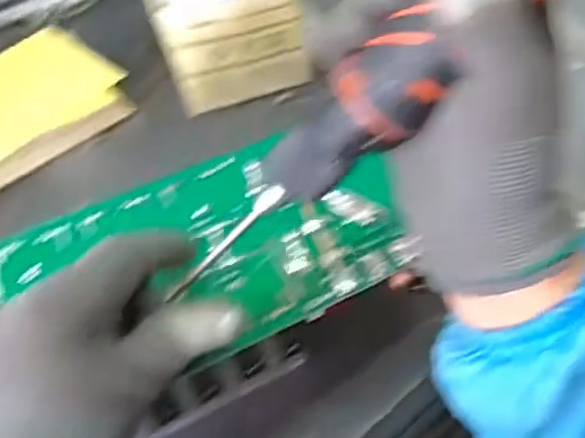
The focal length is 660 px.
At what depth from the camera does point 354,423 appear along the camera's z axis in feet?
1.342

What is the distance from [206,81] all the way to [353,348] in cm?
25.3

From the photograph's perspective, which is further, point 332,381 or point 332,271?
point 332,381

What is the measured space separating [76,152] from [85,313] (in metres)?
0.290

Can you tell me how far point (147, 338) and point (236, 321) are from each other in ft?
0.125

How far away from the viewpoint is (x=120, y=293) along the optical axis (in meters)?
0.312

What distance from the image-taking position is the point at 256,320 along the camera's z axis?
36.2cm

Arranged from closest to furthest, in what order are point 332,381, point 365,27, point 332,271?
point 365,27 < point 332,271 < point 332,381

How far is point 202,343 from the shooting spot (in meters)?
0.313

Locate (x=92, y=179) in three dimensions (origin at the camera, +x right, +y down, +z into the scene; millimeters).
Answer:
(-160, -35, 574)

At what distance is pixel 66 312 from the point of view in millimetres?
296

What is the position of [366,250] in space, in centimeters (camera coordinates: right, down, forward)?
(4.3, 1.7, 37.3)

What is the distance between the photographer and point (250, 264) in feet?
1.243

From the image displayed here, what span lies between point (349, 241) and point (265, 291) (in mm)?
54

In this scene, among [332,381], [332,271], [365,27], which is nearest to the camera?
[365,27]

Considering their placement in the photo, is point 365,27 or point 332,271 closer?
point 365,27

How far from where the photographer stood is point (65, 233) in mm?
405

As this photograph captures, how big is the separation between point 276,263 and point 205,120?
260mm

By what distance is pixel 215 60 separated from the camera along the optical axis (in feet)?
1.744

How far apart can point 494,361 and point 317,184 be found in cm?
10.5

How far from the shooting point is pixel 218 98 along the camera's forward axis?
1.869 feet

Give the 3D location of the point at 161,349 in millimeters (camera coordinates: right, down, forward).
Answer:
(-54, 55, 307)
